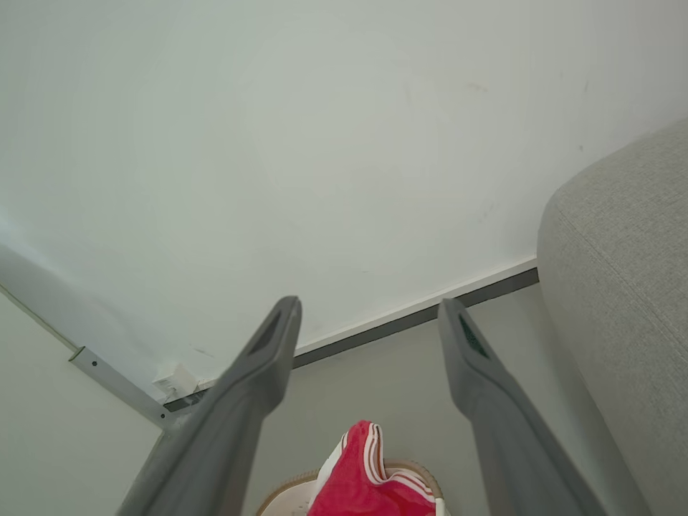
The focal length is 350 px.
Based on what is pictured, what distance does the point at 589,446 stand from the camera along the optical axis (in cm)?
44.6

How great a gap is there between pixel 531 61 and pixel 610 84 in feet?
0.452

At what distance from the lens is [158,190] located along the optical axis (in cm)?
76.2

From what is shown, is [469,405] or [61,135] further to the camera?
[61,135]

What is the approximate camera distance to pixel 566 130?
1.931ft

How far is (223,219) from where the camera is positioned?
778 mm

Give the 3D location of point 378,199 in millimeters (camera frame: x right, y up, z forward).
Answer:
(67, 116, 704)

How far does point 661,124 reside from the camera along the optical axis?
0.555 m

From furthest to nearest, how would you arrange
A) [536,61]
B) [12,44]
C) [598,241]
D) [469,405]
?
[12,44], [536,61], [598,241], [469,405]

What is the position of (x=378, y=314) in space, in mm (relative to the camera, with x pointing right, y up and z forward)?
(85, -139, 855)

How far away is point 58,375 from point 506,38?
111.2cm

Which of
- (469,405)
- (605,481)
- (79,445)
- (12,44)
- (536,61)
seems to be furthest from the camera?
(79,445)

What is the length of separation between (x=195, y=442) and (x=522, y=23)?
67.5cm

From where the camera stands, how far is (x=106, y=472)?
0.788m

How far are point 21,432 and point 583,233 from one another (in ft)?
3.387

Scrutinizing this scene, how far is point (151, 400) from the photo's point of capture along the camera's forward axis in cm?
93.6

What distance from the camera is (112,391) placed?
0.878 meters

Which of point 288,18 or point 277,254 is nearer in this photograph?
point 288,18

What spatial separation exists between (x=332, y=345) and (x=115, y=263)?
0.566 metres

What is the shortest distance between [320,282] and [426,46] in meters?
0.507

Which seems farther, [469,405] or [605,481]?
[605,481]

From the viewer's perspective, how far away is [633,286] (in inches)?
10.00

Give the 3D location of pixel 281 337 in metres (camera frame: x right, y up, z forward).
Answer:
(-0.016, -0.021, 0.091)
